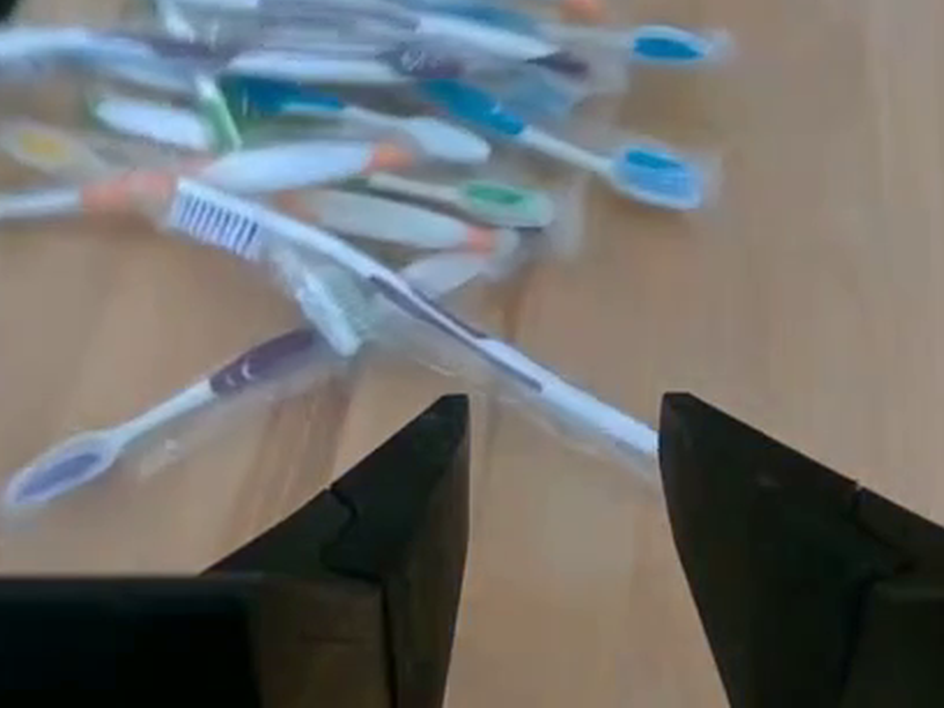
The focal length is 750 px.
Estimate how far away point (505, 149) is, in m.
0.26
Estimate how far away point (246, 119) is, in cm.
26.5
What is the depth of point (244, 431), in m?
0.23
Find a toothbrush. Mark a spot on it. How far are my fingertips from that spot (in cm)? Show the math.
Where the fingertips would meet: at (561, 420), depth ≈ 10.9 cm
Toothbrush: at (642, 172), depth ≈ 26.2 cm
Forward = object depth − fingertip depth = 26.2 − 10.9 = 15.3 cm
Right of the fingertips ≈ 4.3 cm
Down from the fingertips ≈ -6.1 cm
Straight-line distance = √(forward² + right² + down²) = √(15.3² + 4.3² + (-6.1)²) = 17.0 cm
